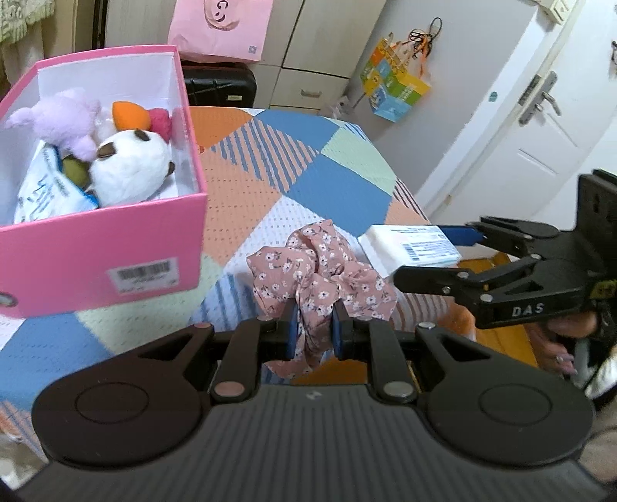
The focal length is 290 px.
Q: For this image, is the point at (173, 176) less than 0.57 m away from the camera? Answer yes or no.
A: Yes.
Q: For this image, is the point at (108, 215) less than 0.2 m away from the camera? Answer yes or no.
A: Yes.
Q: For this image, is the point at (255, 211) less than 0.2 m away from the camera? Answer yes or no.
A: No.
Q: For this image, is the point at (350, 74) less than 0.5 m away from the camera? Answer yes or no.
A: No.
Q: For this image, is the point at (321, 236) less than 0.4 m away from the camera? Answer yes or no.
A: Yes.
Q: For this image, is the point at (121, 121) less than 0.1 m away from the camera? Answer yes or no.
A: No.
